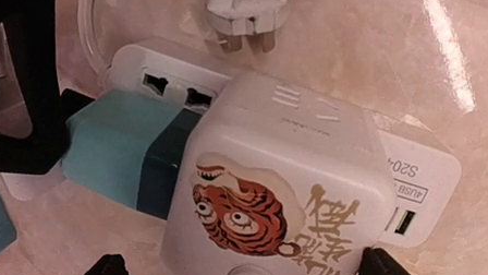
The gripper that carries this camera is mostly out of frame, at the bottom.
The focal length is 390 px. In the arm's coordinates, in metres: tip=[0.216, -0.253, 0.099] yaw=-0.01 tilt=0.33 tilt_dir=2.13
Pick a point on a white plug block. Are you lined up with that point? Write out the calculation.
White plug block: pixel (283, 195)
Going straight down, the gripper lands at: (247, 256)
Error right in the image ≈ 0.010 m
Error up in the image ≈ 0.020 m
Image right, in the arm's axes = (cos(yaw), sin(yaw)) = (cos(-0.01), sin(-0.01)) = (1.000, -0.010)
Image up, in the arm's axes = (-sin(yaw), cos(yaw)) = (0.010, 1.000)
Move = error right × image right + error up × image up = 0.010 × (1.000, -0.010) + 0.020 × (0.010, 1.000) = (0.010, 0.020) m
Goal = tip + move = (0.216, -0.253) + (0.010, 0.020) = (0.226, -0.233) m
Distance to move = √(0.010² + 0.020²) = 0.022 m
Lined up (within 0.02 m)? 0.022 ≥ 0.02, so no
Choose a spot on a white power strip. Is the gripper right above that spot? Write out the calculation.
White power strip: pixel (174, 74)
Going straight down, the gripper lands at: (247, 256)
Error right in the image ≈ -0.038 m
Error up in the image ≈ 0.042 m
Image right, in the arm's axes = (cos(yaw), sin(yaw)) = (cos(-0.01), sin(-0.01)) = (1.000, -0.010)
Image up, in the arm's axes = (-sin(yaw), cos(yaw)) = (0.010, 1.000)
Move = error right × image right + error up × image up = -0.038 × (1.000, -0.010) + 0.042 × (0.010, 1.000) = (-0.038, 0.042) m
Goal = tip + move = (0.216, -0.253) + (-0.038, 0.042) = (0.178, -0.211) m
Distance to move = √((-0.038)² + 0.042²) = 0.057 m
Lined up (within 0.02 m)? 0.057 ≥ 0.02, so no
